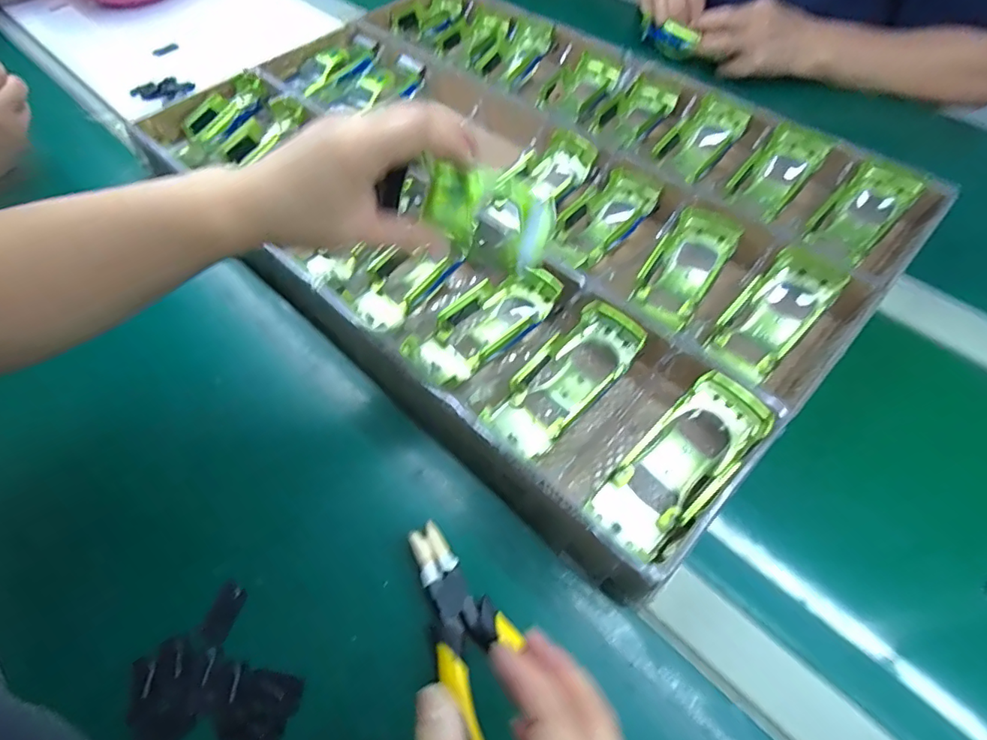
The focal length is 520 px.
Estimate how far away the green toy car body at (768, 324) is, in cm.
40.8
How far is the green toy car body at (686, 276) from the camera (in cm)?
43.9
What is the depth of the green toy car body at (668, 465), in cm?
34.1
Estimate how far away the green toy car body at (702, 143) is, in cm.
52.1
